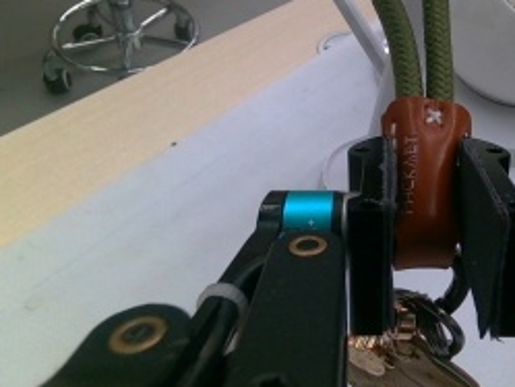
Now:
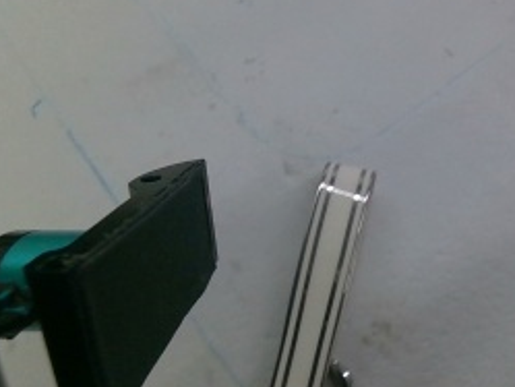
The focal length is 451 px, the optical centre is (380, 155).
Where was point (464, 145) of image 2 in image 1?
out of view
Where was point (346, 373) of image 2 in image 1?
out of view
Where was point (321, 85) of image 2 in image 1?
out of view
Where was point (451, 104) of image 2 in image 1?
out of view
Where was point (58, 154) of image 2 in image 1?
out of view
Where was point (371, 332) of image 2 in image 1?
out of view
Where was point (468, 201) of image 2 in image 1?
out of view
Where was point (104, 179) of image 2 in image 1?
out of view
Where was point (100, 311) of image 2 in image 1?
on the gripper
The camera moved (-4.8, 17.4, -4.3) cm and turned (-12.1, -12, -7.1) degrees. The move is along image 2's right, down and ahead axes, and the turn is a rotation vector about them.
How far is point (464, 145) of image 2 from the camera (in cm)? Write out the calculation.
Match in image 1: out of view, so can't triangulate
Depth by eye ≈ 18.0 cm
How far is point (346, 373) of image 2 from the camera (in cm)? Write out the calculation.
Match in image 1: out of view, so can't triangulate
Depth by eye ≈ 13.8 cm
